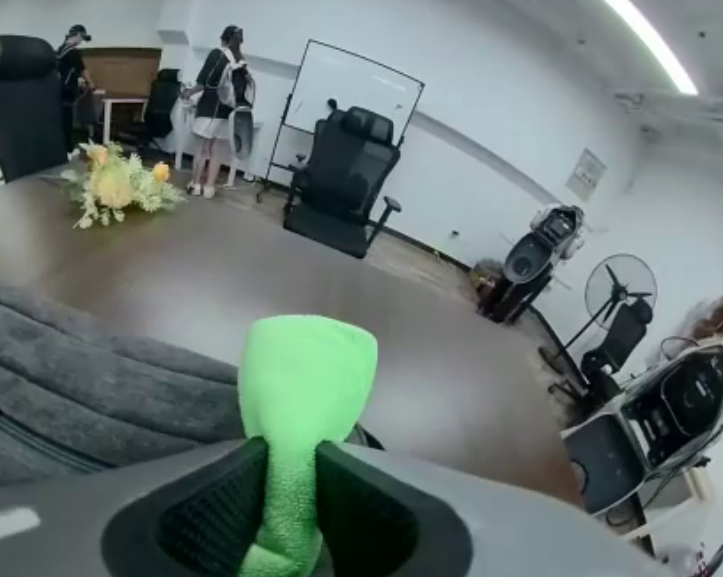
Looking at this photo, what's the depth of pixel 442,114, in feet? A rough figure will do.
9 ft
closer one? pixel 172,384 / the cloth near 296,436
The cloth near 296,436
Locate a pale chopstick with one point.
Can't see any pale chopstick
